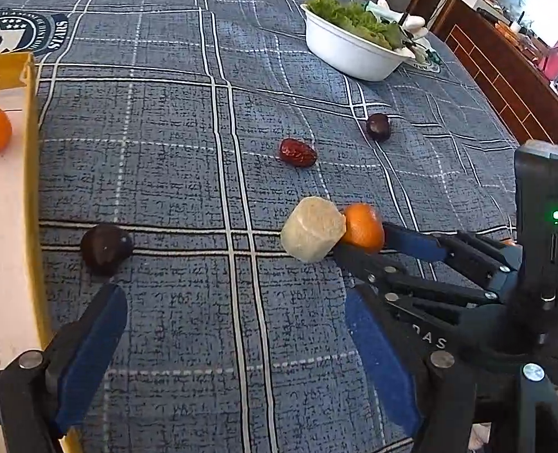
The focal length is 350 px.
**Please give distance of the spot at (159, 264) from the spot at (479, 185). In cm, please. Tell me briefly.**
I get 35.1 cm.

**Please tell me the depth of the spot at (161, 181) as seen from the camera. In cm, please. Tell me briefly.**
It's 22.1 cm away.

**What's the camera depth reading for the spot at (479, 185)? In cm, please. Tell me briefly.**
Roughly 35.3 cm.

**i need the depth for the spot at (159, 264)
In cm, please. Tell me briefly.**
19.2 cm.

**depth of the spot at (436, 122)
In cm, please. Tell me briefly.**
I'd say 40.9 cm.

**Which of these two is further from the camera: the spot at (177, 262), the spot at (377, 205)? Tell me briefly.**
I think the spot at (377, 205).

